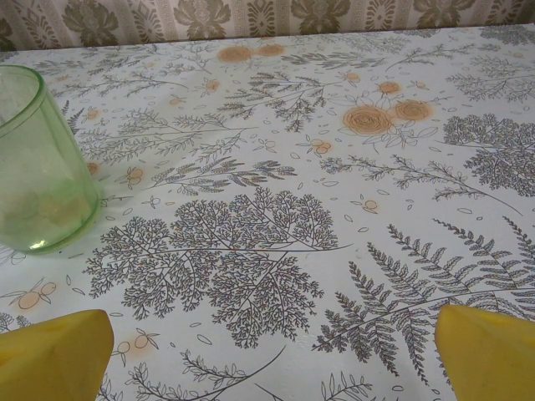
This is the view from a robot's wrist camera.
- the green cup at <48, 196> lateral side: left
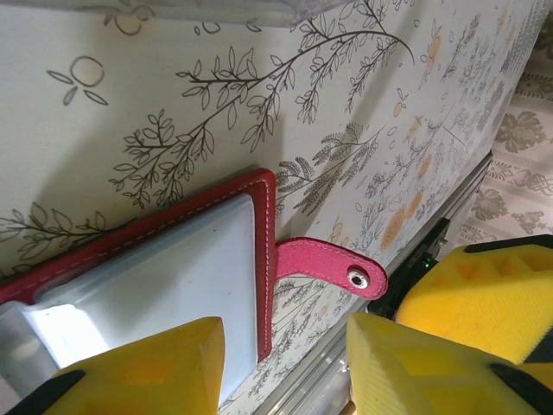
- the red card holder at <329, 263> lateral side: right
